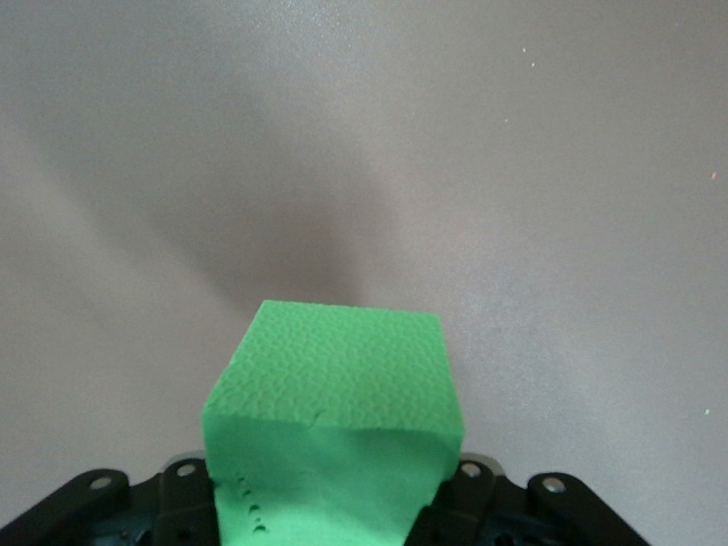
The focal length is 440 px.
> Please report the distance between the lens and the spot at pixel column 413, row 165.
I'd estimate 21.6 centimetres.
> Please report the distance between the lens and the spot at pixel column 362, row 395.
I'd estimate 10.8 centimetres.
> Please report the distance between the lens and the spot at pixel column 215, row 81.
I'd estimate 20.7 centimetres.
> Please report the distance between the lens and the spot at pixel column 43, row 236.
I'd estimate 22.7 centimetres.
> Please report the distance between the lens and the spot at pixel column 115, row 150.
I'd estimate 21.5 centimetres.
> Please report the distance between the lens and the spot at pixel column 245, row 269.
I'd estimate 23.0 centimetres.
